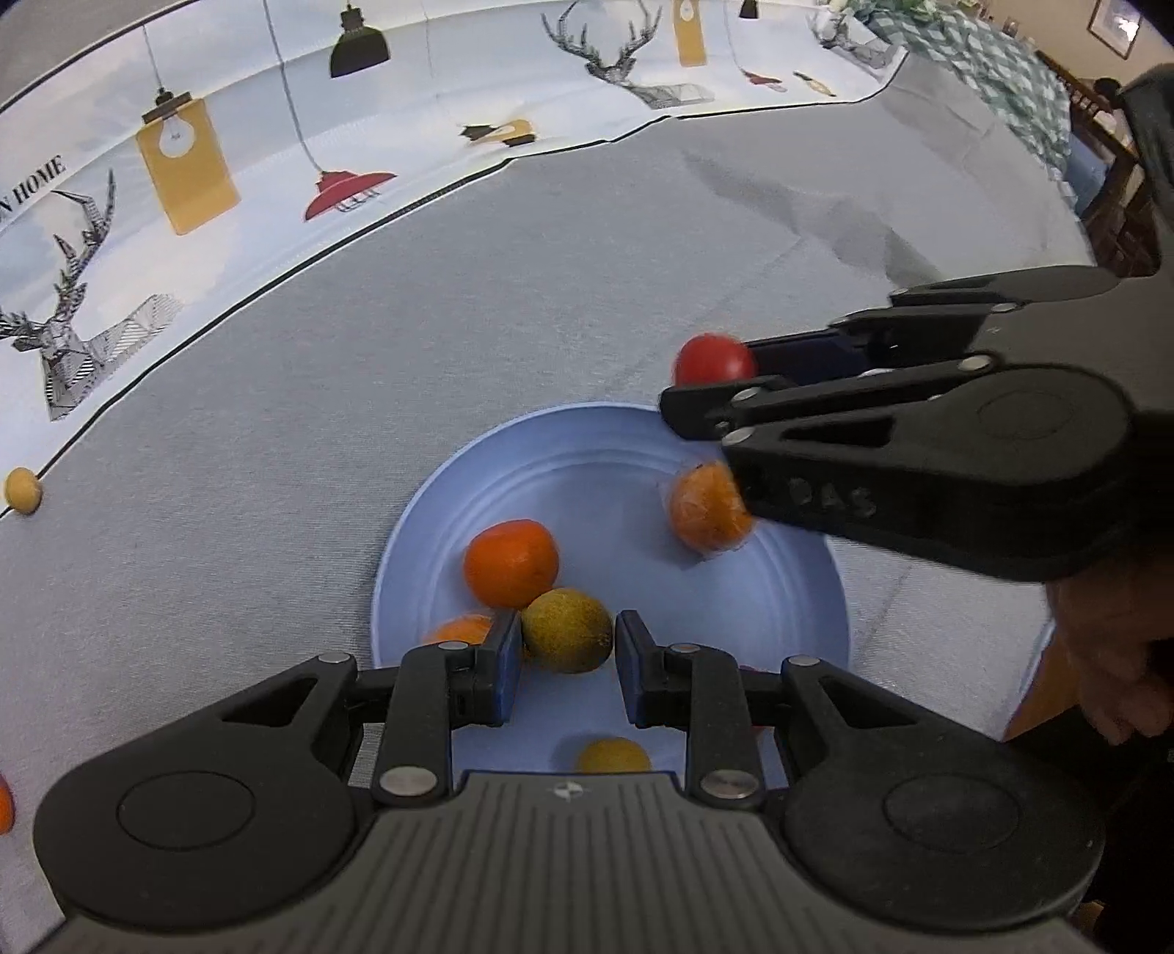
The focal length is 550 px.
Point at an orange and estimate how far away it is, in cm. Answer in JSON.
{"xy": [511, 561], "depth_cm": 20.2}
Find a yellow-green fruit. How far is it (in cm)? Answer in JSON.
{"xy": [564, 624], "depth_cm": 14.1}
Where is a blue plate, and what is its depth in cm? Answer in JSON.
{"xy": [593, 472], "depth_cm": 25.5}
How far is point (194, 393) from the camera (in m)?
0.26
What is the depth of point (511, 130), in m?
0.38
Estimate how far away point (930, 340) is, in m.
0.14
